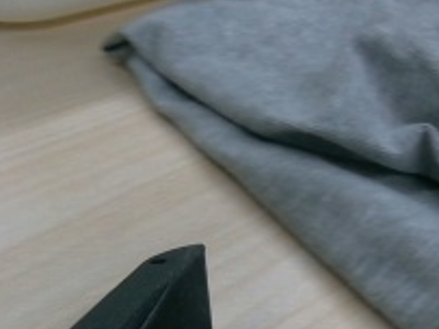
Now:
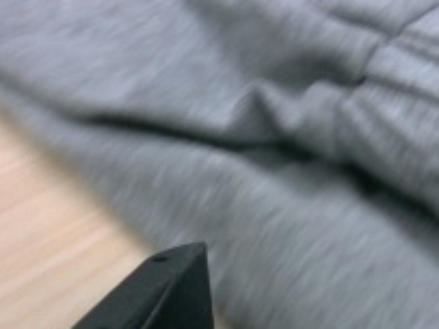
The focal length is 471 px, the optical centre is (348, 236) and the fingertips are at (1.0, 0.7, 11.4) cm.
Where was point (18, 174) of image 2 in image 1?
[186, 172]
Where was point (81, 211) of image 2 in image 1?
[245, 213]
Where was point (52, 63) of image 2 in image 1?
[235, 83]
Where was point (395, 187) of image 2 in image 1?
out of view
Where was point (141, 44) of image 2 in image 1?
[295, 73]
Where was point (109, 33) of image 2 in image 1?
[268, 60]
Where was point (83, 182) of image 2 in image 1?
[247, 188]
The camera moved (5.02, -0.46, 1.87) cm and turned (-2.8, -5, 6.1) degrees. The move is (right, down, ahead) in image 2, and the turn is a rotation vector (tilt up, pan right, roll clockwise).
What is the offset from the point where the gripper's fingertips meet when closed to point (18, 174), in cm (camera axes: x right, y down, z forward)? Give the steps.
In image 1: (186, 172)
Lens distortion: small
Without the rotation = (186, 172) rotated by (2.8, 5, -6.1) degrees = (223, 166)
Disparity in x = 223 - 18 = 205 px
Pixels from centre = 223 - 348 = -125 px
Depth = (focal length * move right - pixels from centre * move ahead) / disparity = (471 * 5.02 - (-125) * 1.87) / 205 = (2364.42 - (-233.75)) / 205 = 2598.17 / 205 = 12.7 cm
Right of the camera = (x - centre x) * depth / focal length = (18 - 348) * 12.7 / 471 = -8.9 cm
Down from the camera = (y - centre y) * depth / focal length = (174 - 236) * 12.7 / 471 = -1.7 cm
From the fingertips = (right, down, depth) - fingertips = (-8.9, -1.7, 12.7) - (1.0, 0.7, 11.4) = (-9.9, -2.4, 1.3) cm
Between the fingers? no
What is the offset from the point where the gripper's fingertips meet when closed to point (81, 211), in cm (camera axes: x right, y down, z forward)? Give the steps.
In image 1: (245, 213)
Lens distortion: small
Without the rotation = (245, 213) rotated by (2.8, 5, -6.1) degrees = (284, 199)
Disparity in x = 284 - 81 = 203 px
Pixels from centre = 284 - 348 = -64 px
Depth = (focal length * move right - pixels from centre * move ahead) / disparity = (471 * 5.02 - (-64) * 1.87) / 203 = (2364.42 - (-119.68)) / 203 = 2484.1 / 203 = 12.2 cm
Right of the camera = (x - centre x) * depth / focal length = (81 - 348) * 12.2 / 471 = -6.9 cm
Down from the camera = (y - centre y) * depth / focal length = (211 - 236) * 12.2 / 471 = -0.6 cm
From the fingertips = (right, down, depth) - fingertips = (-6.9, -0.6, 12.2) - (1.0, 0.7, 11.4) = (-7.9, -1.3, 0.8) cm
Between the fingers? no
